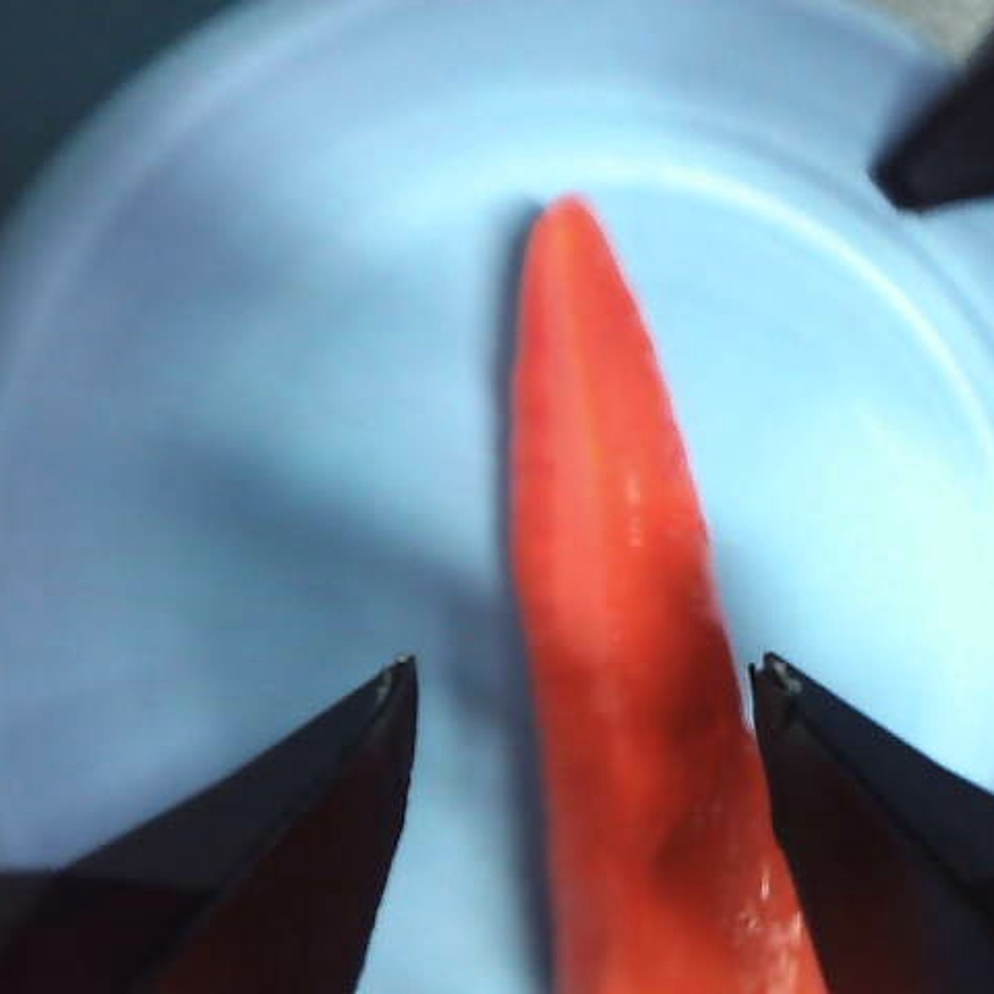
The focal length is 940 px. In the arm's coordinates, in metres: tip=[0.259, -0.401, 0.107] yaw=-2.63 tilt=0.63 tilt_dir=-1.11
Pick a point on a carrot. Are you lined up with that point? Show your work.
Carrot: at (671, 895)
Going straight down, the gripper lands at: (579, 705)
Offset right in the image ~ 0.015 m
Offset up in the image ~ -0.032 m
Image right, in the arm's axes = (cos(yaw), sin(yaw)) = (cos(-2.63), sin(-2.63)) = (-0.872, -0.490)
Image up, in the arm's axes = (-sin(yaw), cos(yaw)) = (0.490, -0.872)
Move = offset right * image right + offset up * image up = 0.015 * (-0.872, -0.490) + (-0.032) * (0.490, -0.872) = (-0.029, 0.021) m
Goal = tip + move = (0.259, -0.401) + (-0.029, 0.021) = (0.230, -0.380) m
Distance to move = sqrt((-0.029)**2 + 0.021**2) = 0.036 m
Lined up (within 0.02 m)? 0.036 >= 0.02, so no
